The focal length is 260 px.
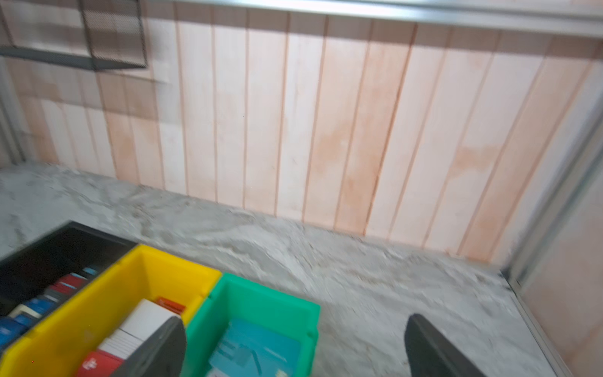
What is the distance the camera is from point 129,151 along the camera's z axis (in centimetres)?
59.6

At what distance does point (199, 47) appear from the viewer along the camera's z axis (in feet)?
1.563

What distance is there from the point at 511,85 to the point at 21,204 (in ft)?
2.980

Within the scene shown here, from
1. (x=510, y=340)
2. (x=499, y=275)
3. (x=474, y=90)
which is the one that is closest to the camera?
(x=510, y=340)

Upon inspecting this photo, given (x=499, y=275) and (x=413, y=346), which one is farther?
(x=499, y=275)

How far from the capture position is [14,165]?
0.614 metres

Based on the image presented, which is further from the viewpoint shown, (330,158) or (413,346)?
(330,158)

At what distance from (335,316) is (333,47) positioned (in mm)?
402

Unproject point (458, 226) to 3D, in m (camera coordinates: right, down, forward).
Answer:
(0.305, 0.068, 0.504)

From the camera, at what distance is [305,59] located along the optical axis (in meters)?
0.448

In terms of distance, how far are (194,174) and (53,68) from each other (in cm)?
39.0

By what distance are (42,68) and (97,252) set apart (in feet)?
1.698

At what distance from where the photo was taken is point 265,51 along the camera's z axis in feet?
1.495

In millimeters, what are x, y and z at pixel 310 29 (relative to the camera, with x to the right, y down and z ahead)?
(14, -254, 429)

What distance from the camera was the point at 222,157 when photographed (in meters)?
0.554

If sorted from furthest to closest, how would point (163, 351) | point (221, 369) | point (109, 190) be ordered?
point (109, 190) → point (221, 369) → point (163, 351)

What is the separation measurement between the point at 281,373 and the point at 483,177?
1.453 feet

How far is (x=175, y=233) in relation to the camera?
1.536 feet

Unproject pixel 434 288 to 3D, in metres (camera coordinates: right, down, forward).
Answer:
(0.218, 0.154, 0.426)

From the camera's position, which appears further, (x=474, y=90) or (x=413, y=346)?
(x=474, y=90)

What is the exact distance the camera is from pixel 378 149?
481 mm

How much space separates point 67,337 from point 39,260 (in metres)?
0.133

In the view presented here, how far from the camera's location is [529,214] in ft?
1.533
